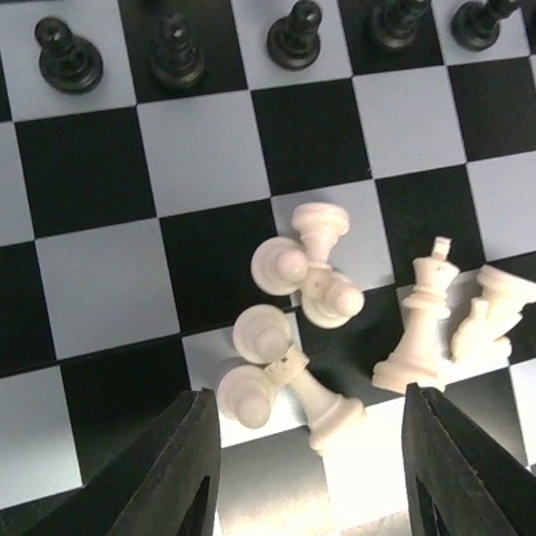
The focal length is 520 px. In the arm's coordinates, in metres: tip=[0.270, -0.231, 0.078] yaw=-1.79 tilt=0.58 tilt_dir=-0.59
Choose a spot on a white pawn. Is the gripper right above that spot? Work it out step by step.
White pawn: pixel (246, 392)
Spot straight below the gripper: (274, 378)
Error right in the image ≈ -0.008 m
Error up in the image ≈ -0.003 m
Image right, in the arm's axes = (cos(yaw), sin(yaw)) = (cos(-1.79), sin(-1.79)) = (-0.217, -0.976)
Image up, in the arm's axes = (-sin(yaw), cos(yaw)) = (0.976, -0.217)
Move = error right × image right + error up × image up = -0.008 × (-0.217, -0.976) + (-0.003) × (0.976, -0.217) = (-0.001, 0.008) m
New position = tip + move = (0.270, -0.231) + (-0.001, 0.008) = (0.269, -0.223) m
Length of the move = √((-0.001)² + 0.008²) = 0.008 m
Lined up (within 0.02 m)? 0.008 < 0.02, so yes
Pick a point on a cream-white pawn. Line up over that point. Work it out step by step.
Cream-white pawn: pixel (335, 415)
Spot straight below the gripper: (274, 378)
Error right in the image ≈ 0.016 m
Error up in the image ≈ -0.010 m
Image right, in the arm's axes = (cos(yaw), sin(yaw)) = (cos(-1.79), sin(-1.79)) = (-0.217, -0.976)
Image up, in the arm's axes = (-sin(yaw), cos(yaw)) = (0.976, -0.217)
Move = error right × image right + error up × image up = 0.016 × (-0.217, -0.976) + (-0.010) × (0.976, -0.217) = (-0.013, -0.013) m
New position = tip + move = (0.270, -0.231) + (-0.013, -0.013) = (0.257, -0.244) m
Length of the move = √((-0.013)² + (-0.013)²) = 0.018 m
Lined up before moving (within 0.02 m)? 0.018 < 0.02, so yes
